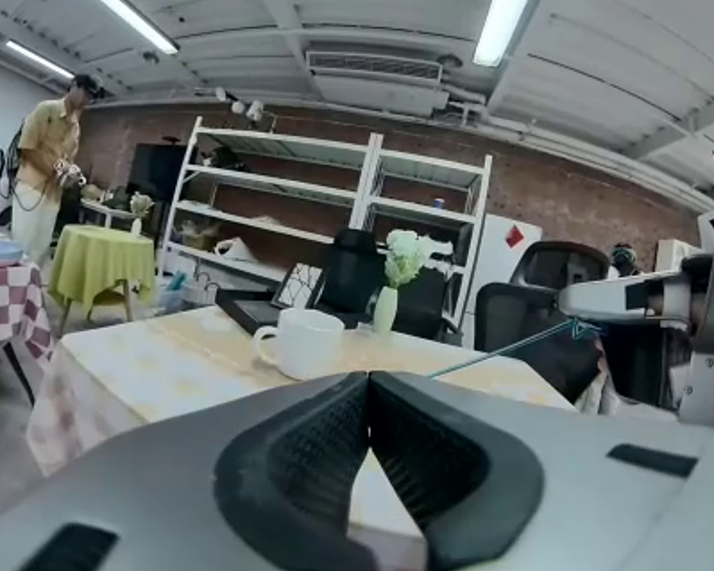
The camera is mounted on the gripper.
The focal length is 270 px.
(1) Give the depth of the cup at (306, 342) relative to the camera.
A: 0.2 meters
B: 0.4 meters
Solution: B
(2) Where along the depth axis is the spot at (582, 165), counting from the camera?
A: 2.3 meters
B: 4.9 meters
Solution: A
(3) For the log: distance between the spot at (353, 264) and the cup at (306, 342)?
A: 6.1 meters
B: 1.5 meters
C: 3.0 meters
D: 12.3 meters
Solution: B
